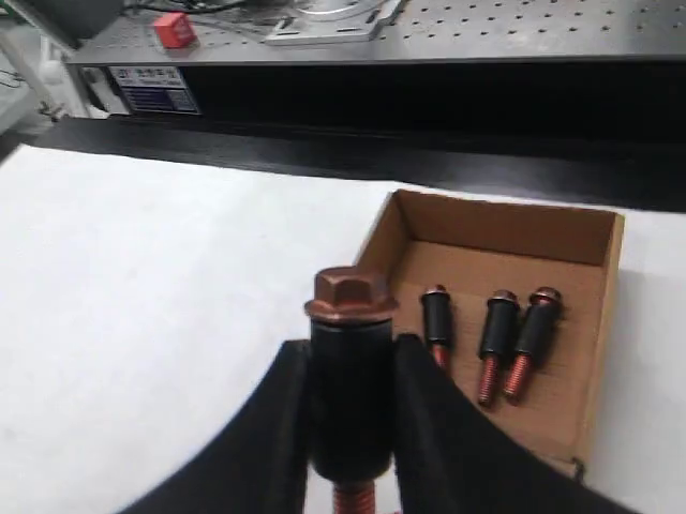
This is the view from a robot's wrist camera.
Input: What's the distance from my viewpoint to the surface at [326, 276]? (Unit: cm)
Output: Estimated at 10.8 centimetres.
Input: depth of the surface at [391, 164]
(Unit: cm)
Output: Estimated at 40.8 centimetres.
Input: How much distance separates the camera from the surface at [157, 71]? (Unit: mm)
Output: 565 millimetres.
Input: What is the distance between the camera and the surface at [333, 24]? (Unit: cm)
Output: About 53.0 centimetres from the camera.
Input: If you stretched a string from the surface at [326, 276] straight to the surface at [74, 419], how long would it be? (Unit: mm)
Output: Best guess: 267 millimetres.
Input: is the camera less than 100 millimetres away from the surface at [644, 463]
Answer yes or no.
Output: No.
